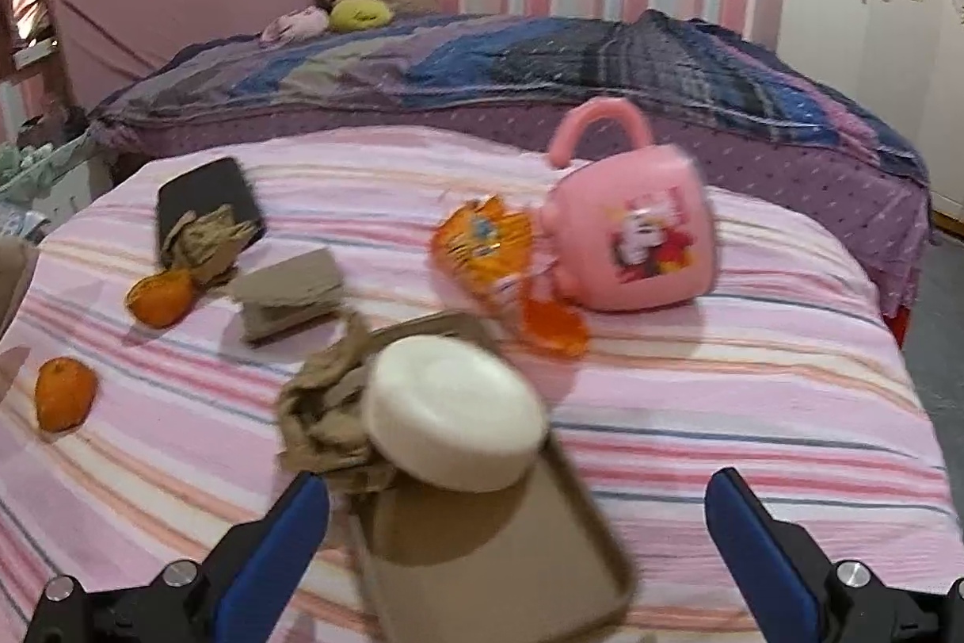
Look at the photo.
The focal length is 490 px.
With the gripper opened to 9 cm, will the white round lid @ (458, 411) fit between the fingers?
yes
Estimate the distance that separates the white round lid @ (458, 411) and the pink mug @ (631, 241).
10.6 cm
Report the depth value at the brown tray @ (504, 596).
12.8 cm
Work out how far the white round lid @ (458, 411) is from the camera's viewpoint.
14.3 cm
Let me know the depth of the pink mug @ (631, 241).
19.9 cm
